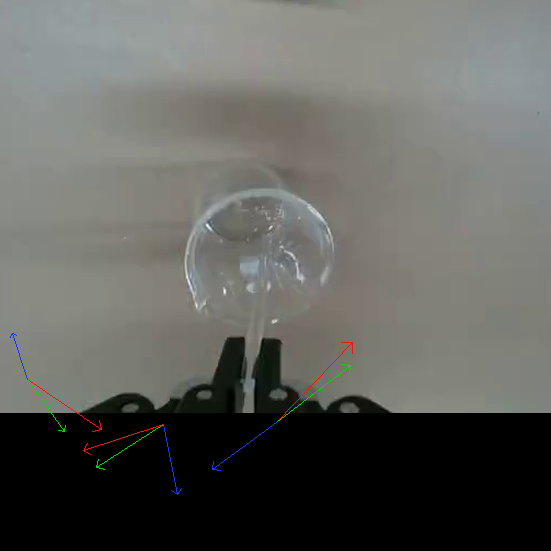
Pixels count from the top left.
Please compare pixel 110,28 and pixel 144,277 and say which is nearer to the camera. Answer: Pixel 110,28 is closer to the camera.
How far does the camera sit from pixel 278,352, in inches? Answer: I'd estimate 6 inches.
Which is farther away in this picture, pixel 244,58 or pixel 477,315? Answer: It would be pixel 477,315.
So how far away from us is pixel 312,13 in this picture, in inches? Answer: That's 11 inches.
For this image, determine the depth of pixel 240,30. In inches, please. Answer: About 11 inches from the camera.
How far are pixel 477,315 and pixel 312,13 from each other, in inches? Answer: 11 inches
